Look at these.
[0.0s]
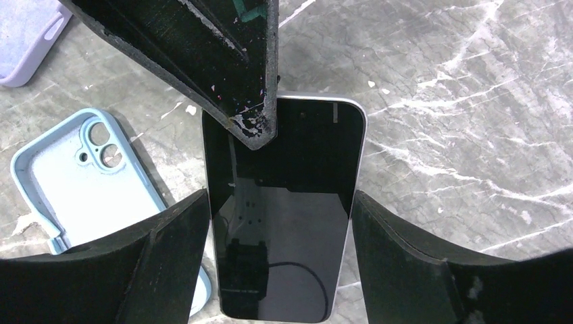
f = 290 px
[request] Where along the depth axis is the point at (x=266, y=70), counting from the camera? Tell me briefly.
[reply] Its depth is about 4.2 inches.
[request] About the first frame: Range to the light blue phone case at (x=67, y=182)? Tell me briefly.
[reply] It's 7.9 inches away.
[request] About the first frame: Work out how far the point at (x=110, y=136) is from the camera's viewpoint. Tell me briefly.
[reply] Around 7.8 inches.
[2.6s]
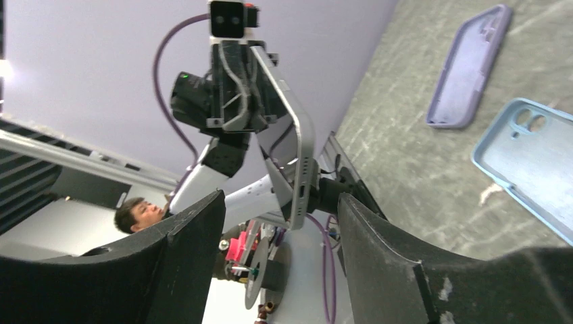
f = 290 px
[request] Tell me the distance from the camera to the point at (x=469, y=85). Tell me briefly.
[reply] Estimated at 14.1 inches.
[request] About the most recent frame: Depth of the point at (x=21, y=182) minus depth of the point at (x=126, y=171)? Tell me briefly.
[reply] 94.7 inches behind.
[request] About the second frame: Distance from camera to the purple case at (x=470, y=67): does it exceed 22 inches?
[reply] no
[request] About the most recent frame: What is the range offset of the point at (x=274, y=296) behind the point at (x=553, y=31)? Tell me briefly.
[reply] 20.5 inches, approximately.
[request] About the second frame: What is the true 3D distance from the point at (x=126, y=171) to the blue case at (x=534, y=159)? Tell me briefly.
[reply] ~36.4 inches
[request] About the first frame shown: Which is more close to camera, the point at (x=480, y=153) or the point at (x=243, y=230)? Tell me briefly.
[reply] The point at (x=243, y=230), by the look of it.
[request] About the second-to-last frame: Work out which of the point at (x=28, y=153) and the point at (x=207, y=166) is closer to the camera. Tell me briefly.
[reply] It's the point at (x=207, y=166).
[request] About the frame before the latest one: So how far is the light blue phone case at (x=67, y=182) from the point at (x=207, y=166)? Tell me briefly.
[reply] It comes to 5.3 inches.
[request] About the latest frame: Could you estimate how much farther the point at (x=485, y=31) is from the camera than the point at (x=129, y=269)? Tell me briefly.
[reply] 11.9 inches more distance.
